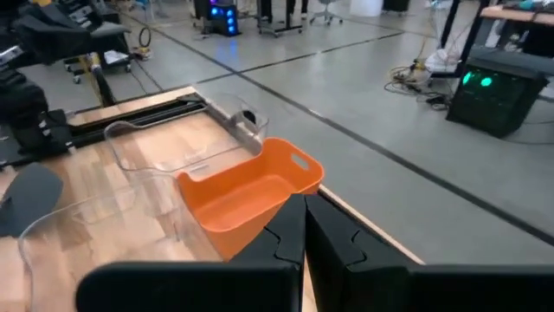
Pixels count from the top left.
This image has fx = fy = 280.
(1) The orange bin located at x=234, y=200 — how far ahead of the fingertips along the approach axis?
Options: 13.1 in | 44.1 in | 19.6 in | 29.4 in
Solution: 13.1 in
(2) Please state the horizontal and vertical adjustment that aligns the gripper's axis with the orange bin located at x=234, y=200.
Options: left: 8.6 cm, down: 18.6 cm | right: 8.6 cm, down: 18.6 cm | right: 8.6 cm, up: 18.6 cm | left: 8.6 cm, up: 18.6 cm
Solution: left: 8.6 cm, down: 18.6 cm
